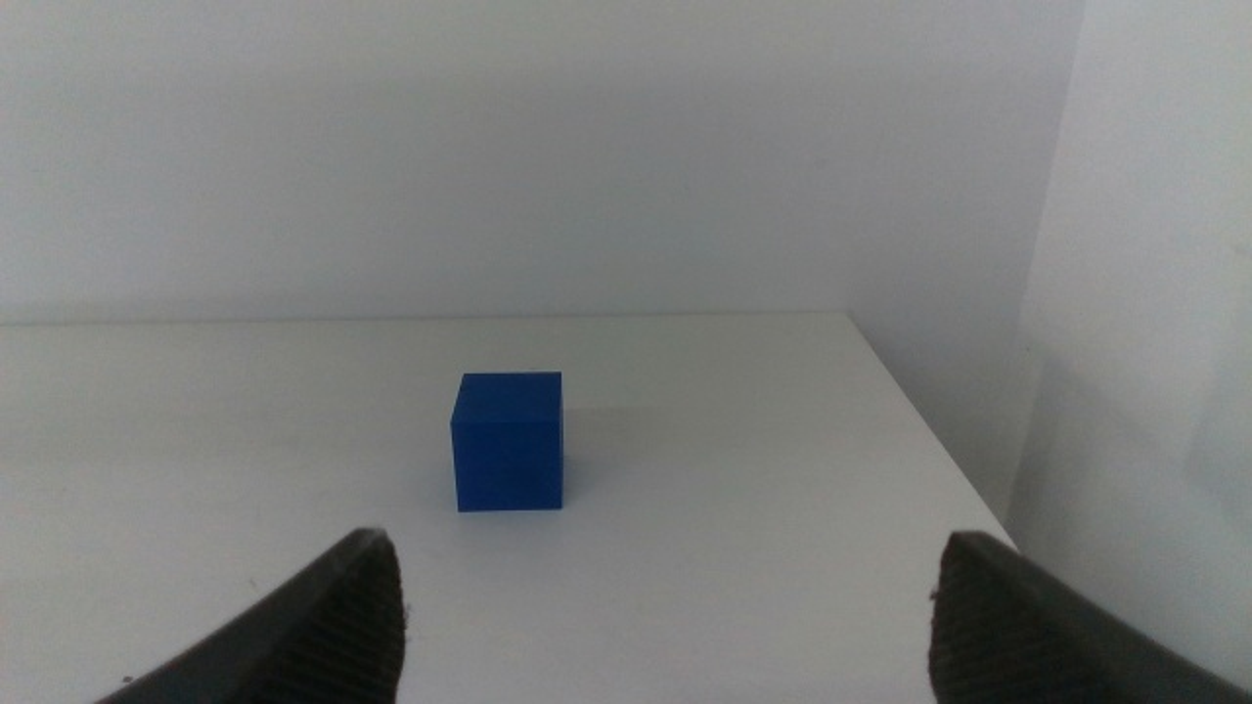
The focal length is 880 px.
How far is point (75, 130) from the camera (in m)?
0.594
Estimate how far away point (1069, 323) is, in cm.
60.8
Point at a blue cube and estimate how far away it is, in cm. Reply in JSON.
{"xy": [507, 440], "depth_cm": 40.7}
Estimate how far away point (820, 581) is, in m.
0.378
